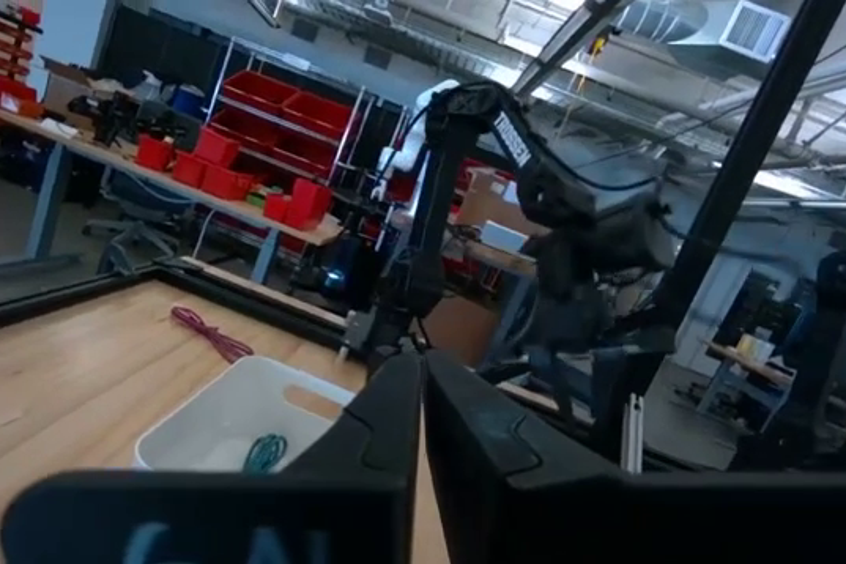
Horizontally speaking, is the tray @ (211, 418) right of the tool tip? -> no
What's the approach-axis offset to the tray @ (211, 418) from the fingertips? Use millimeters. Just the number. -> 251
